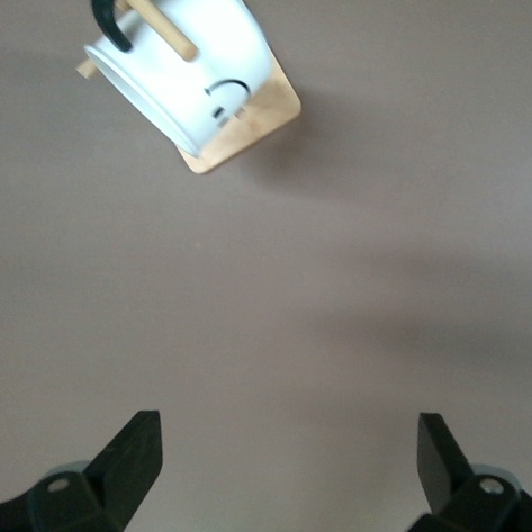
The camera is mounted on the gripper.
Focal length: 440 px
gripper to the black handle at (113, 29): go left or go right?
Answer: Left
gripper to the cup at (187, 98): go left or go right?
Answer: Left
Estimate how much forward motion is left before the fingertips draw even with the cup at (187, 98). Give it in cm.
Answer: 13 cm
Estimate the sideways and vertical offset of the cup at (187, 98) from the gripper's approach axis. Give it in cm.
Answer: Left by 7 cm; up by 16 cm
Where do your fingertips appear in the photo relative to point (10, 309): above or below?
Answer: Below
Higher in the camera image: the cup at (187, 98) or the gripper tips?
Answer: The cup at (187, 98)
